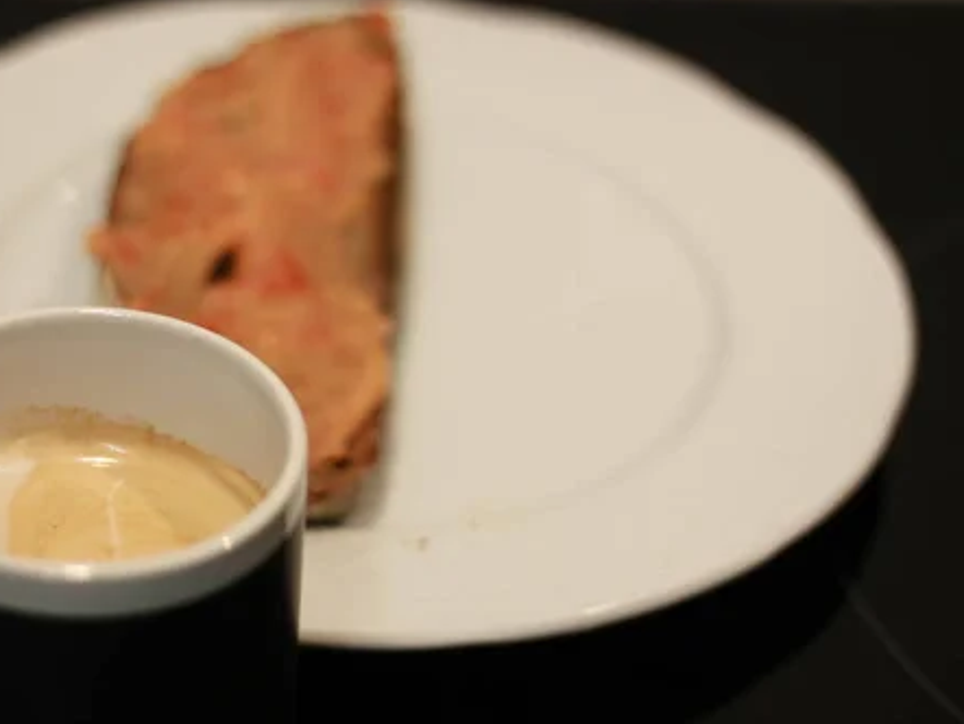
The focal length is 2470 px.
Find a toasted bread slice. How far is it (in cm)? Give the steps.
Pixel: (278, 223)
Opposite edges: (251, 44), (321, 515)
Apparent size = sqrt((321 - 251)**2 + (515 - 44)**2) = 476 px
Physical size ~ 10.8 cm
Distance from the camera = focal length * physical size / apparent size = 2470 * 10.8 / 476 = 56.0 cm
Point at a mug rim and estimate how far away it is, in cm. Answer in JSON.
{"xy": [90, 570], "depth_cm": 37.4}
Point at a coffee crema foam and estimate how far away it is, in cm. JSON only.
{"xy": [86, 491], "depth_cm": 40.9}
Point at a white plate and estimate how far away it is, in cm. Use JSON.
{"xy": [528, 299], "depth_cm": 57.5}
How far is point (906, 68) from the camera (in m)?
0.714
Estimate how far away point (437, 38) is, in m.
0.675
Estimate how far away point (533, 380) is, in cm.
54.6
